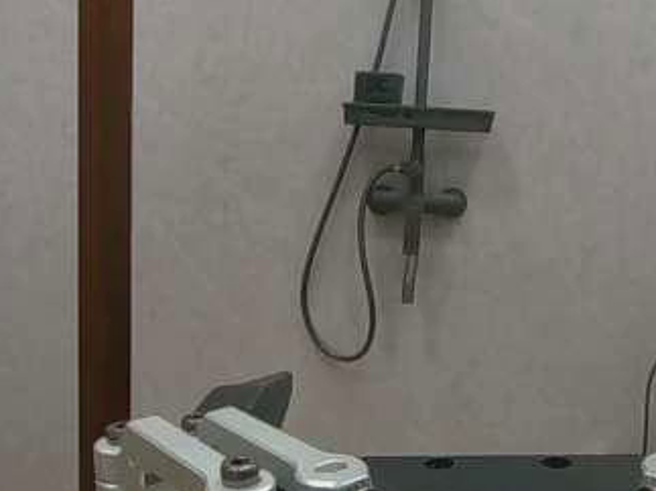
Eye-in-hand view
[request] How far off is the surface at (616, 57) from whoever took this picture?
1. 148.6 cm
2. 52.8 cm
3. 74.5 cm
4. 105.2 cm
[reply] 1
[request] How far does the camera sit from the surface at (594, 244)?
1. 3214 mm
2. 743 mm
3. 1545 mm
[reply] 3
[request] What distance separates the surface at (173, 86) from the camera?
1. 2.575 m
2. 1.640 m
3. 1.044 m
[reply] 2
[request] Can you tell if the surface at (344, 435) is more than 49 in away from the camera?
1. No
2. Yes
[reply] 2
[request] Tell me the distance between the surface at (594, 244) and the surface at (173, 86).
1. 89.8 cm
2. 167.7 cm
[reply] 1
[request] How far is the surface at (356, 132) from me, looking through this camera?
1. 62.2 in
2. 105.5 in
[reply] 1
